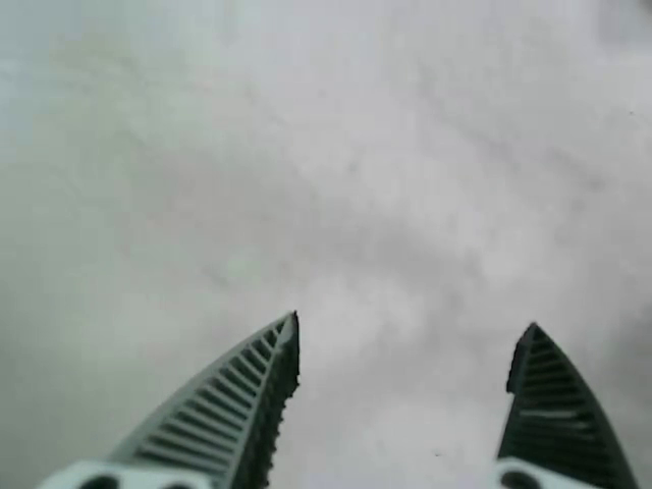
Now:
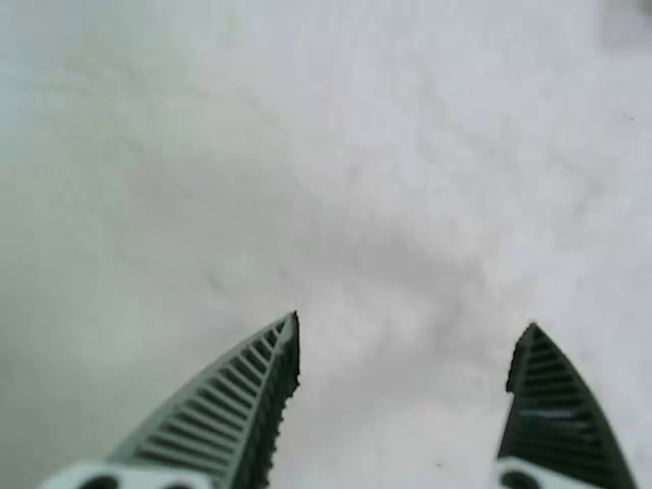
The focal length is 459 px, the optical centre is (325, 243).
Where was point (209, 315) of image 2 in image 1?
[208, 309]
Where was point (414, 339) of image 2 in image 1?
[412, 333]
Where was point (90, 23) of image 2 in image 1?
[88, 18]
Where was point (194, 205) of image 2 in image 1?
[193, 199]
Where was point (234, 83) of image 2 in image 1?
[233, 77]
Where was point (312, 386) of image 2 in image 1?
[312, 382]
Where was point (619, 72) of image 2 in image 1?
[617, 67]
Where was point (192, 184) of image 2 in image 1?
[191, 179]
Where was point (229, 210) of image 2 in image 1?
[228, 204]
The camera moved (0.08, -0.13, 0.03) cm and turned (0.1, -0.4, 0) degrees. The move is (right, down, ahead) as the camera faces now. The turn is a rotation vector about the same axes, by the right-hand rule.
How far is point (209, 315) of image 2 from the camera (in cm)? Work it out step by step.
Match in image 1: (208, 309)
Lens distortion: small
With the camera's turn undone = (208, 309) rotated by (-0.1, 0.4, 0) degrees = (211, 310)
Parallax in y = 310 - 315 = -5 px, too small to triangulate
Depth by eye ≈ 13.8 cm
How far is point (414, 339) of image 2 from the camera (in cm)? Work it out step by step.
Match in image 1: (412, 333)
Lens distortion: small
With the camera's turn undone = (412, 333) rotated by (-0.1, 0.4, 0) degrees = (415, 334)
Parallax in y = 334 - 339 = -5 px, too small to triangulate
Depth by eye ≈ 13.2 cm
